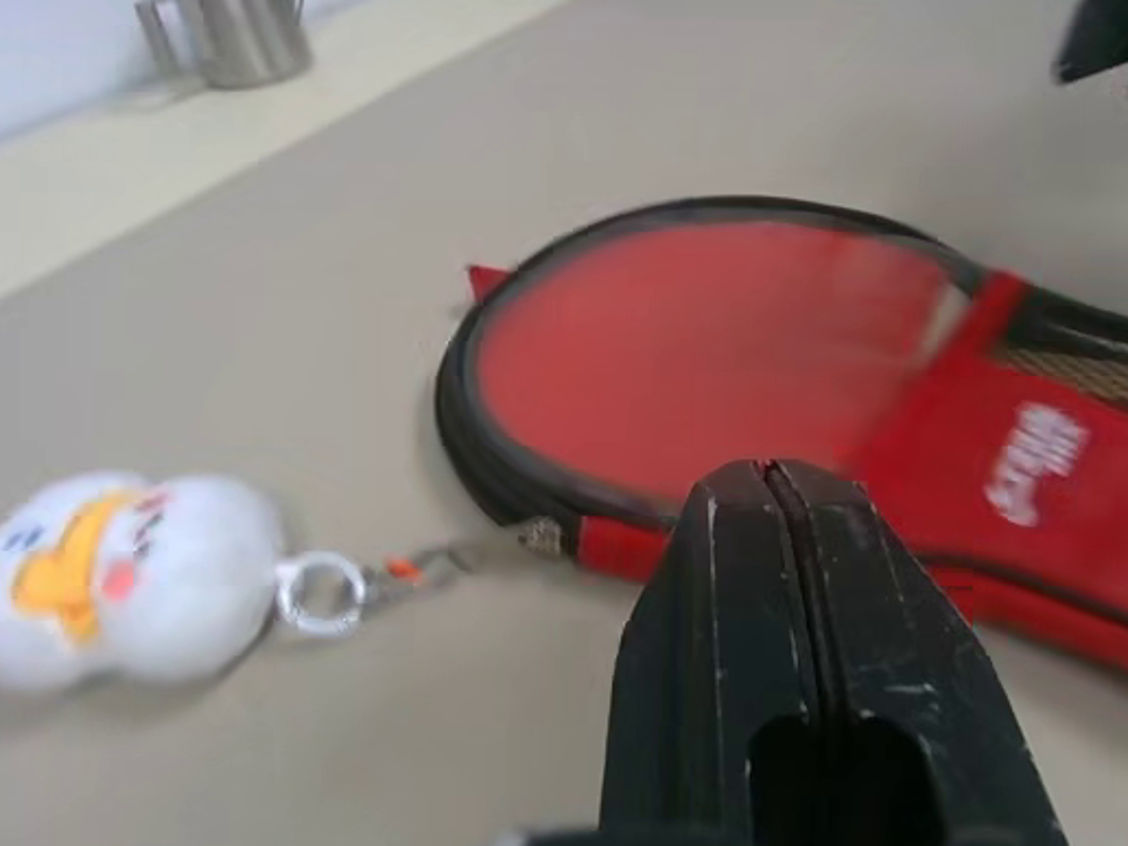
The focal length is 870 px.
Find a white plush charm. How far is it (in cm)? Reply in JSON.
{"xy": [132, 576], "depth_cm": 18.9}
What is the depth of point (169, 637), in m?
0.19
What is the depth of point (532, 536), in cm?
22.0
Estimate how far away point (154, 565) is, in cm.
19.1
